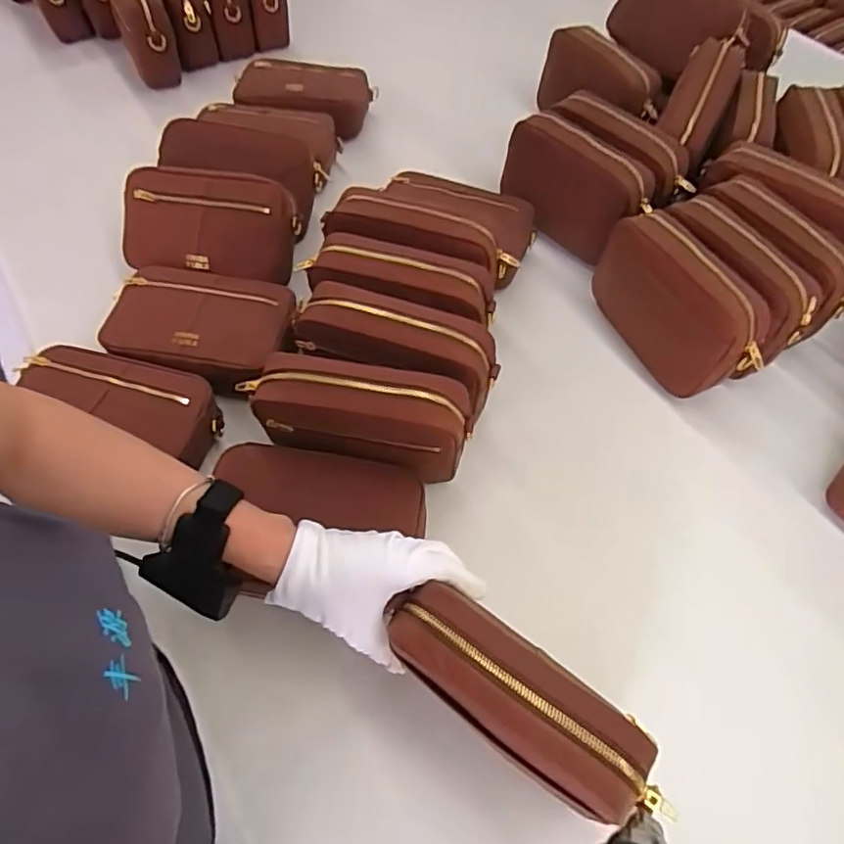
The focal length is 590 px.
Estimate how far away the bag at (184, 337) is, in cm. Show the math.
Edges: (110, 312), (287, 346)
True size ~ 19.6 cm
Size in pixels = sqrt((287 - 110)**2 + (346 - 312)**2) = 180 px
Depth = focal length * true size / size in pixels = 590 * 19.6 / 180 = 64.2 cm
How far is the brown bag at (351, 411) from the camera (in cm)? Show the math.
Edges: (238, 384), (465, 444)
True size ~ 21.4 cm
Size in pixels = sqrt((465 - 238)**2 + (444 - 384)**2) = 235 px
Depth = focal length * true size / size in pixels = 590 * 21.4 / 235 = 53.7 cm
